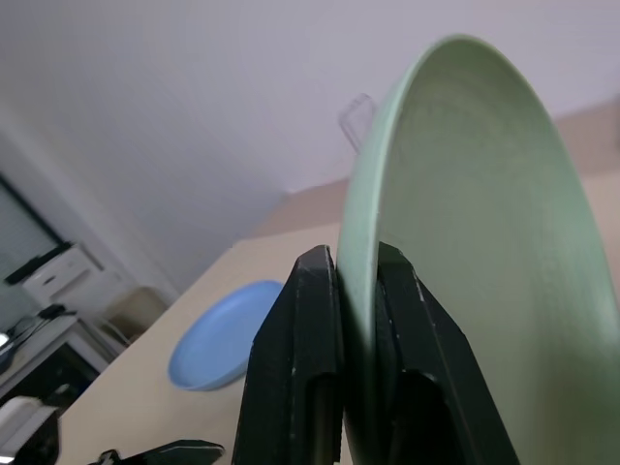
Of the spot at pixel x=471, y=95 and the spot at pixel x=393, y=93, the more remote from the camera is the spot at pixel x=471, y=95.
Comparing the spot at pixel x=470, y=126 with the spot at pixel x=379, y=149, the object at greater depth is the spot at pixel x=470, y=126.
In the depth comparison of the spot at pixel x=211, y=274 and the spot at pixel x=460, y=110, the closer one is the spot at pixel x=460, y=110.
In camera coordinates, the spot at pixel x=509, y=93 has a depth of 15.6 centimeters.
The spot at pixel x=393, y=93 and the spot at pixel x=509, y=93 sit about 9.5 centimeters from each other.
